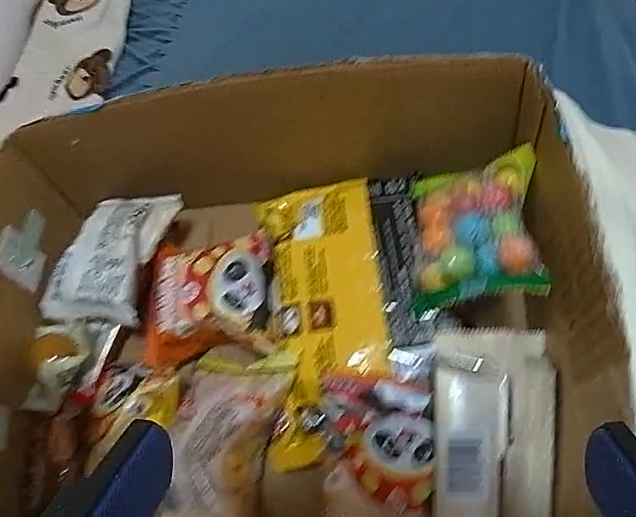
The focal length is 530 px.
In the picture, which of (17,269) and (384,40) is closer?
(17,269)

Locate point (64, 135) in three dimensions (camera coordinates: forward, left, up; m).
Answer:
(0.303, 0.163, 0.078)

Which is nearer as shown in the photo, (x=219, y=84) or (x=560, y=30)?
(x=219, y=84)

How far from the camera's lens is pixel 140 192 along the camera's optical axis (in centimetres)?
35.3

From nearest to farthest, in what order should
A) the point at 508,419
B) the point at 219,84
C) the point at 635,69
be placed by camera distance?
the point at 508,419
the point at 219,84
the point at 635,69

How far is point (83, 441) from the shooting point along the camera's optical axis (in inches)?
10.89

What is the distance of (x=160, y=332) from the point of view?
0.949ft

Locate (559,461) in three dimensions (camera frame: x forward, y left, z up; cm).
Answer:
(21.1, -10.9, -9.4)

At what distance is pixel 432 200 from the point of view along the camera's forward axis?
0.28m

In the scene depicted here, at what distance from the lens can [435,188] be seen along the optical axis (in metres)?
0.28

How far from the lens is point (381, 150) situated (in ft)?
1.00

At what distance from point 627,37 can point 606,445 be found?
94.9cm

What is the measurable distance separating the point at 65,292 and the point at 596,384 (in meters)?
0.30

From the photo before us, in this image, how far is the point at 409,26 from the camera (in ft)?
3.12

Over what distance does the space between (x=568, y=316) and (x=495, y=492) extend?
0.09 metres

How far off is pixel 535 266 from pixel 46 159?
12.19 inches

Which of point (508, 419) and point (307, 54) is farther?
point (307, 54)

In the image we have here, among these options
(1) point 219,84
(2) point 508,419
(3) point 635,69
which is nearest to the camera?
(2) point 508,419

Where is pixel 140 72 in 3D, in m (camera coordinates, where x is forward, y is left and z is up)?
(1.124, 0.419, 0.427)

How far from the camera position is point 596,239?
187mm

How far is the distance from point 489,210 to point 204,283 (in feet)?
0.51

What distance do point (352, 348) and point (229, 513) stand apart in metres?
0.10

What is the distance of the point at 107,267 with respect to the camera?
0.30 m
